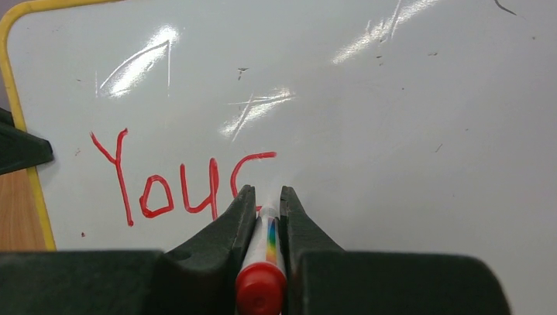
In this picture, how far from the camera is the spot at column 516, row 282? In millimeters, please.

180

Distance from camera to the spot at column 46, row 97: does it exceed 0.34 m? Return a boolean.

false

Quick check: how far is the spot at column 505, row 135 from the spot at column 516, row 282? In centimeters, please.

8.2

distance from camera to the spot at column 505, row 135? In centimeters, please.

16.5

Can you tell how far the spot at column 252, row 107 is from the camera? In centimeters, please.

17.6

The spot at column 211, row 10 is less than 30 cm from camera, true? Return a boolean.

true

